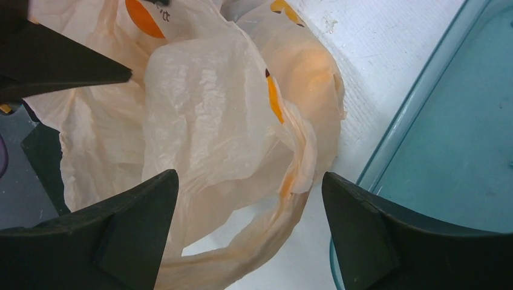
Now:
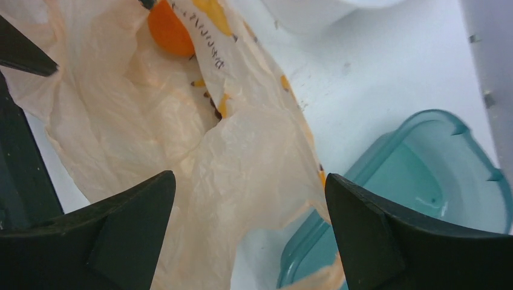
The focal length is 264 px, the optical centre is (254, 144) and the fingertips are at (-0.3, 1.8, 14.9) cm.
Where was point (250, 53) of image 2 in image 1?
out of view
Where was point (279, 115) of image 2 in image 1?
[221, 33]
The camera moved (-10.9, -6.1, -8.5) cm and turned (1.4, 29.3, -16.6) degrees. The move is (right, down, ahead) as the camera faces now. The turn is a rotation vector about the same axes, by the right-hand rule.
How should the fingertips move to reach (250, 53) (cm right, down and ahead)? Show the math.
In image 1: out of view, so can't triangulate
Depth: about 22.3 cm
Right of the camera = (x - centre x) * depth / focal length = (250 - 254) * 22.3 / 264 = -0.3 cm
Down from the camera = (y - centre y) * depth / focal length = (53 - 144) * 22.3 / 264 = -7.7 cm
From the fingertips = (right, down, depth) - fingertips = (-0.3, -7.7, 22.3) - (-0.3, 1.8, 14.9) = (0.0, -9.5, 7.4) cm
Between the fingers? no
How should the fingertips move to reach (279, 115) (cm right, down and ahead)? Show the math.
In image 1: (221, 33)
Lens distortion: small
With the camera's turn undone = (221, 33) rotated by (-1.4, -29.3, 16.6) degrees = (106, -7)
Shift in x = 106 - 279 = -173 px
Pixels from centre = 106 - 254 = -148 px
Depth = (focal length * move right - pixels from centre * move ahead) / shift = (264 * (-10.9) - (-148) * (-8.5)) / (-173) = (-2877.6 - 1258) / (-173) = -4135.6 / (-173) = 23.9 cm
Right of the camera = (x - centre x) * depth / focal length = (279 - 254) * 23.9 / 264 = 2.3 cm
Down from the camera = (y - centre y) * depth / focal length = (115 - 144) * 23.9 / 264 = -2.6 cm
From the fingertips = (right, down, depth) - fingertips = (2.3, -2.6, 23.9) - (-0.3, 1.8, 14.9) = (2.6, -4.4, 9.0) cm
Between the fingers? no
